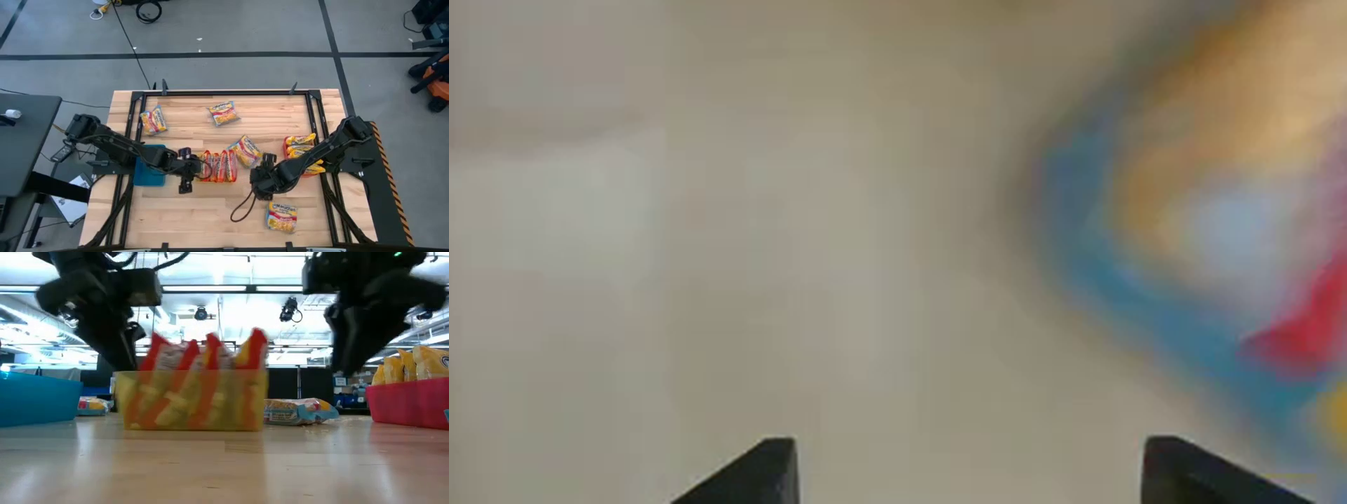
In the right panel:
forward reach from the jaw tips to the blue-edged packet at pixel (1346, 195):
10.6 cm
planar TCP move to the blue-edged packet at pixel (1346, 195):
Right 9.8 cm, up 1.5 cm
